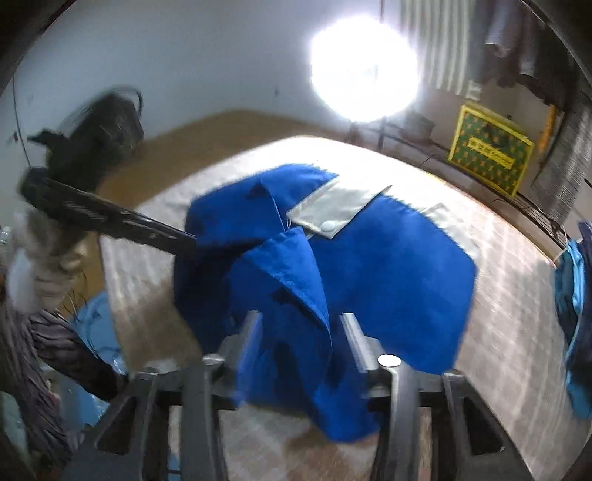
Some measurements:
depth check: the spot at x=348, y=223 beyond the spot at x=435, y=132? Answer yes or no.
No.
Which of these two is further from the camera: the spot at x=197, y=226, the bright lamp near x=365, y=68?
The bright lamp near x=365, y=68.
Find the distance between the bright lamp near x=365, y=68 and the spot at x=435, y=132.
Approx. 21.8in.
